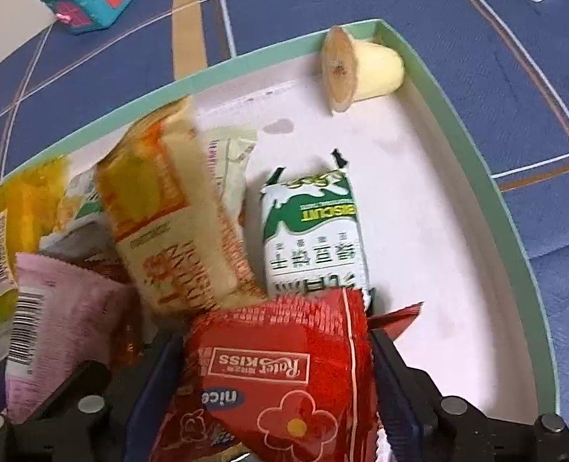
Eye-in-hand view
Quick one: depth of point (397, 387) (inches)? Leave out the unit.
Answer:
3.3
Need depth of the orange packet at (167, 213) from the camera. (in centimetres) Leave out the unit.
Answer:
12.6
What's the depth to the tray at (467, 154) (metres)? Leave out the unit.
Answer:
0.148
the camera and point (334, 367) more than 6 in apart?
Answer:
No
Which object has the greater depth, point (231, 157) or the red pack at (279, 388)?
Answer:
point (231, 157)
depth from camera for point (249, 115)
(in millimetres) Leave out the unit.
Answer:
208
